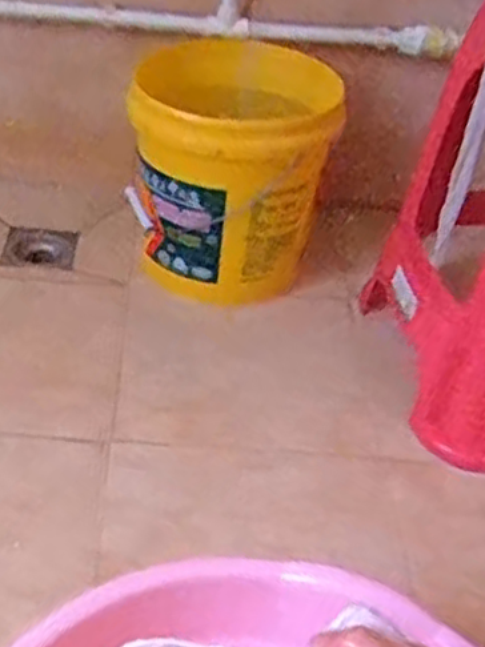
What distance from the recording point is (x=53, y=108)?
1345 mm

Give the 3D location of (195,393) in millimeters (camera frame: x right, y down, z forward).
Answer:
(-56, 83, 1010)

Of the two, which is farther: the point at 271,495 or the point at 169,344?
the point at 169,344

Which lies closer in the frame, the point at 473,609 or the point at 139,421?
the point at 473,609

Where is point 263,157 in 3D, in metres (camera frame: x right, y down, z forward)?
(0.023, -0.198, 1.056)

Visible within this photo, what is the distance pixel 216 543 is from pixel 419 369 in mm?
333

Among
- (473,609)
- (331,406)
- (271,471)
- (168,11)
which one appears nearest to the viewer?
(473,609)

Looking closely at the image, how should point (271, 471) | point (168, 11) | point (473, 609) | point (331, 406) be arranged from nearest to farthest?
point (473, 609) < point (271, 471) < point (331, 406) < point (168, 11)

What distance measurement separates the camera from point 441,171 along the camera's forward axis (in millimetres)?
1062

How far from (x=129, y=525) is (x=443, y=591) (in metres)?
0.31

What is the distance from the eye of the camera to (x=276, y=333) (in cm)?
115.2

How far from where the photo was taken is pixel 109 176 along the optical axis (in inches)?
54.31

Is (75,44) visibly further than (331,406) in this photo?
Yes

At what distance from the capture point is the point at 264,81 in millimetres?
1242

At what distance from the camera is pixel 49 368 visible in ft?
3.41

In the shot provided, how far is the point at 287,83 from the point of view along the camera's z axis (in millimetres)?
1218

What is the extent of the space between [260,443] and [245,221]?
0.990ft

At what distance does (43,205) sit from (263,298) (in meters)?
0.45

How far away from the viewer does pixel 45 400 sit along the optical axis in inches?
39.96

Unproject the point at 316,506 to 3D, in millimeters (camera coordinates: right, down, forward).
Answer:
(75, 188, 883)

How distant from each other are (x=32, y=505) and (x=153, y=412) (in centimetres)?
20.9

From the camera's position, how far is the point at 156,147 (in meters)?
1.08

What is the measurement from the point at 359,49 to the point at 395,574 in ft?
2.68
